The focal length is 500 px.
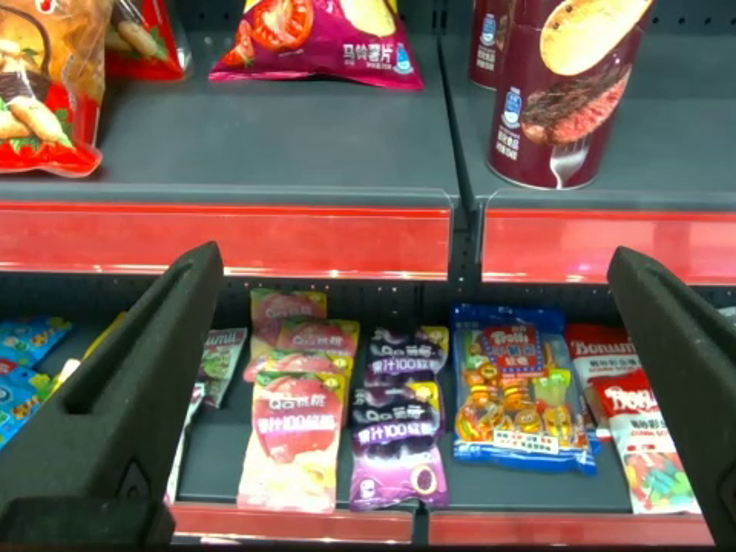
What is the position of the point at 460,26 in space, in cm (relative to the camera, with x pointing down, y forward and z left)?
(-23.5, 47.6, -8.8)

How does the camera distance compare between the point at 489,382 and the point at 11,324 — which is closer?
the point at 489,382

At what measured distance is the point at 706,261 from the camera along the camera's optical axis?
0.893 ft

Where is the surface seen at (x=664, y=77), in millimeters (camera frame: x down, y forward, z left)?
(-164, 410, -245)

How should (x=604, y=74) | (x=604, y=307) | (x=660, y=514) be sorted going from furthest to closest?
1. (x=604, y=307)
2. (x=660, y=514)
3. (x=604, y=74)

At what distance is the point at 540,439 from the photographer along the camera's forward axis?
1.879 ft

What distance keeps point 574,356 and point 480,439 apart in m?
0.183

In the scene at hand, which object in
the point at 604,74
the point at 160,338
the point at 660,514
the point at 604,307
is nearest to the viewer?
the point at 160,338

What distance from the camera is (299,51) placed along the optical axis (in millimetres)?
379

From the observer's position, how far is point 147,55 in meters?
0.407

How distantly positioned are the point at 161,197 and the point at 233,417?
40.8 centimetres

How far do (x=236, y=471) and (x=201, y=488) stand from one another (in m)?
0.041

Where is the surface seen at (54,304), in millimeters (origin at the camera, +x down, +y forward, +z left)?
(45, 805, 492)

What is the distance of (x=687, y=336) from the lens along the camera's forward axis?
3.65 inches

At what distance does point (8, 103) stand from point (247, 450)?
0.426 meters

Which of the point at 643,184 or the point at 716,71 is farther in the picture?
the point at 716,71

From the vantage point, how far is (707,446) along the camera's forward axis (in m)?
0.086

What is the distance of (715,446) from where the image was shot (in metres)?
0.084

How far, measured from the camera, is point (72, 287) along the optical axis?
774 millimetres

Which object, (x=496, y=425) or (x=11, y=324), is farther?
(x=11, y=324)

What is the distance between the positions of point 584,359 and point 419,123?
0.446 metres

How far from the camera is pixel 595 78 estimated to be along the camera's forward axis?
24.0 centimetres

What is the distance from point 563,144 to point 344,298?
1.575 feet
